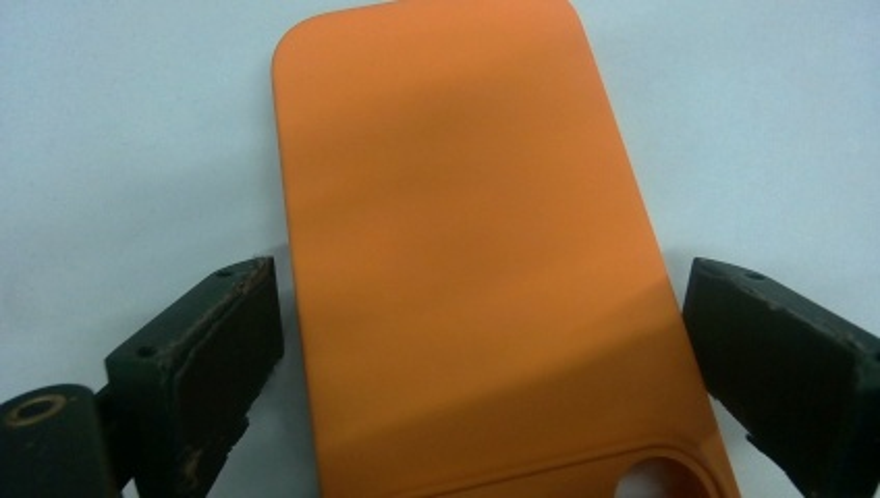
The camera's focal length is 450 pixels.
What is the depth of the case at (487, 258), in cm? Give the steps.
Physical span ≈ 6.8 cm
Opposite edges: (296, 283), (654, 238)
Span in the image = √((654 - 296)² + (283 - 238)²) = 361 px
Distance = focal length · physical span / span in the image = 450 · 6.8 / 361 = 8.5 cm
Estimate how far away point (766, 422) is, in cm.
6.8
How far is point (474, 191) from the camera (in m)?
0.087
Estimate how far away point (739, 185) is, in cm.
11.2
